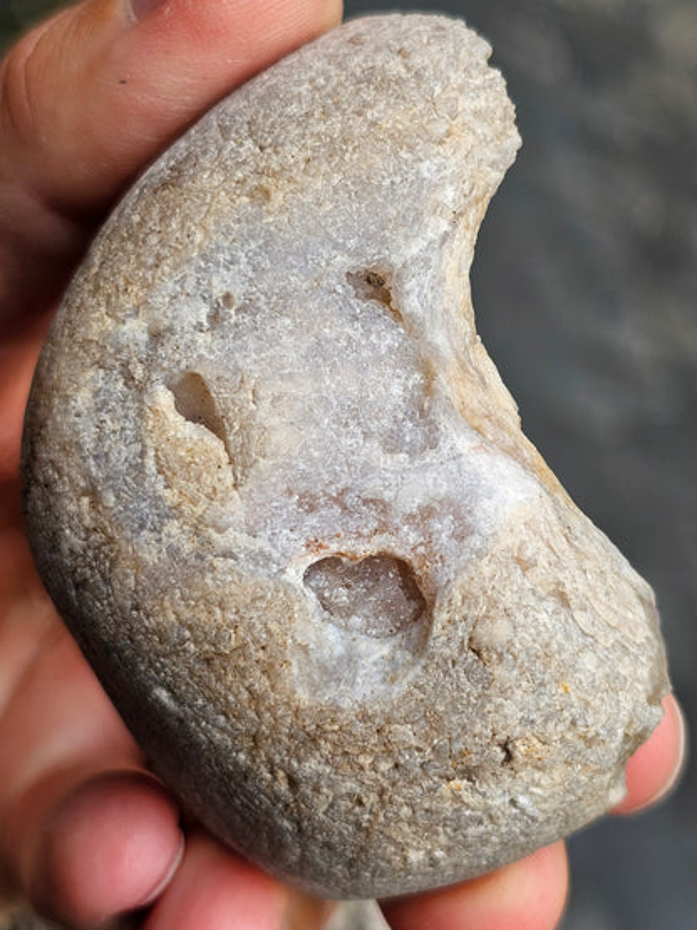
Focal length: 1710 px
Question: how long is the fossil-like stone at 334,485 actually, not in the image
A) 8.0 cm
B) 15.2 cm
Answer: A

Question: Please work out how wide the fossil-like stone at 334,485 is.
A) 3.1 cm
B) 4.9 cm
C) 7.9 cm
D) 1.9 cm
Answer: B

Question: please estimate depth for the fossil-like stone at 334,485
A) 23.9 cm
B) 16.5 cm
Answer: B

